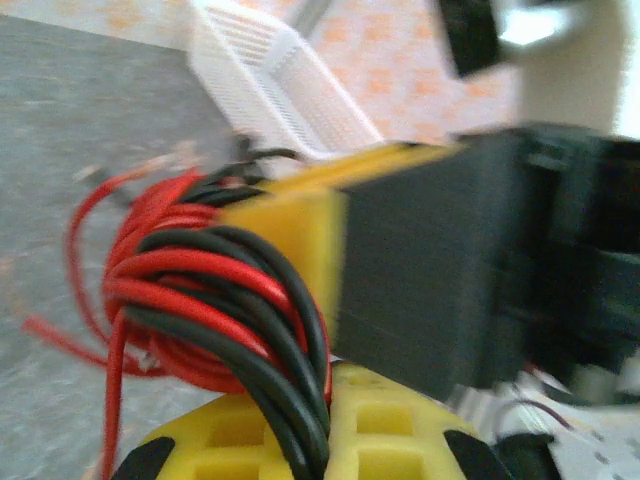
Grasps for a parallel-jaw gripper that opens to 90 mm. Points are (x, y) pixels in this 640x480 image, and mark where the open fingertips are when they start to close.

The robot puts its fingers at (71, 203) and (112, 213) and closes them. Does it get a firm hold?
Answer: Yes

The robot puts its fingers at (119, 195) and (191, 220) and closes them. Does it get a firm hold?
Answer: No

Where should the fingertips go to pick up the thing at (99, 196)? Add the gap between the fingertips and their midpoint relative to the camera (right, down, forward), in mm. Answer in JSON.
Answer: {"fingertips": [[60, 204], [118, 219]], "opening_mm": 38, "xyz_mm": [-162, -21, 281]}

